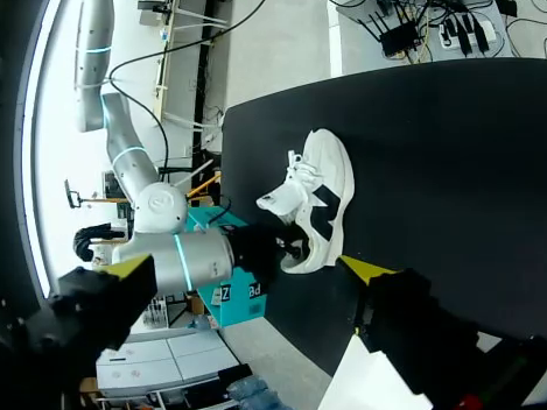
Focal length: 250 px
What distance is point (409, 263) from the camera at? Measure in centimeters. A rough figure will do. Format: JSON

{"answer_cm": 37}

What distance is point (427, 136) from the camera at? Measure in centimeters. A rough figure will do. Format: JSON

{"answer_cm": 32}

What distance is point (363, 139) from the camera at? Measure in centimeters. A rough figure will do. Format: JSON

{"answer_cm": 43}

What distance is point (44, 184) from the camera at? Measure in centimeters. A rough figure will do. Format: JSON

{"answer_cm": 218}

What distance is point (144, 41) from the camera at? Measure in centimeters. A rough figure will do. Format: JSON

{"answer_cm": 252}

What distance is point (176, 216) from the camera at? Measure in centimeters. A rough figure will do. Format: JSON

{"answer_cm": 40}

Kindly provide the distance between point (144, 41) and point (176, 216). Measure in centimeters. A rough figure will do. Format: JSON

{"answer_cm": 351}

